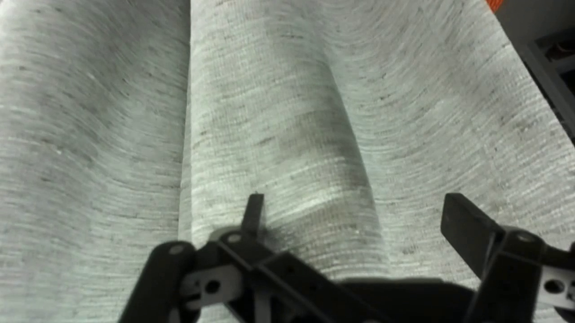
Prompt: Say the depth of the spot at pixel 151,305. A rough figure will do.
Response: 85mm

Prompt: By how much does the camera's distance to the spot at pixel 464,212 exceed its distance to the spot at pixel 561,285? A rough figure will do.
Response: 27mm

Prompt: Compare the depth of the spot at pixel 414,295 and the spot at pixel 561,305. Which is farther?
Response: The spot at pixel 561,305

Prompt: How far is the spot at pixel 527,268 from where the picture was taken? A rough figure will do.
Response: 92mm

Prompt: Work out how far the spot at pixel 561,305 is from the spot at pixel 414,295. A rough figure will do.
Response: 65mm

Prompt: what is distance of the spot at pixel 440,287 to the camera
A rough figure will do.
Response: 93mm

